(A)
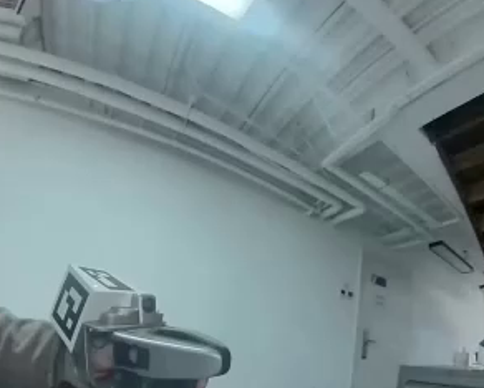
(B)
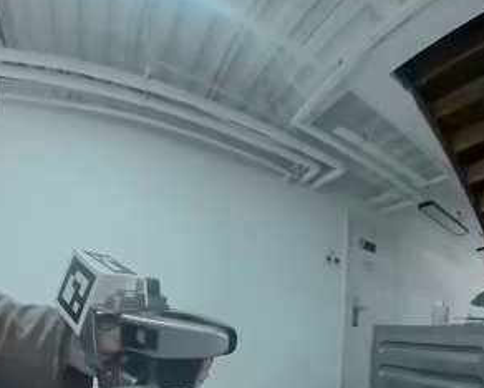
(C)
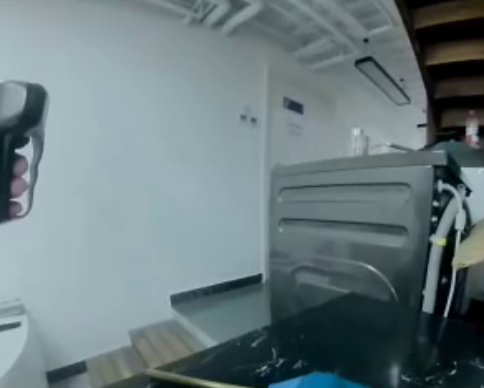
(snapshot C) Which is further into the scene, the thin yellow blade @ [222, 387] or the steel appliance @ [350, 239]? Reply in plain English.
Of the pair the thin yellow blade @ [222, 387] and the steel appliance @ [350, 239], the one farther out is the steel appliance.
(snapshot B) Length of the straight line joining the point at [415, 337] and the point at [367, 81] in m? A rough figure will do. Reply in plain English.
The 3D distance between the point at [415, 337] and the point at [367, 81] comes to 1.6m.
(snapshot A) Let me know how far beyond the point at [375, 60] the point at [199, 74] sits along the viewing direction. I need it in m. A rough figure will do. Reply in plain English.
The point at [199, 74] sits deeper in the scene than the point at [375, 60], by 0.5m.
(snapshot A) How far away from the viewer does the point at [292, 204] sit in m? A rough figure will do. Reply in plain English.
The range from the camera to the point at [292, 204] is 2.6m.
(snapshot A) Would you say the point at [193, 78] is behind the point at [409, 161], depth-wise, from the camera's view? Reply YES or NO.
YES
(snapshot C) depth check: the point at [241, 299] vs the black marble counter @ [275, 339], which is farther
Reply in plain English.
Of the point at [241, 299] and the black marble counter @ [275, 339], the one farther from the camera is the point at [241, 299].
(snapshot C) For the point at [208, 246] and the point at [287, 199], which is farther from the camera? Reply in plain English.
Of the point at [208, 246] and the point at [287, 199], the more distant from the viewpoint is the point at [208, 246].
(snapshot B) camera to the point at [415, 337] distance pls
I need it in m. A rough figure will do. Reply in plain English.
Along the camera's viewing axis, the point at [415, 337] is 0.6m out.
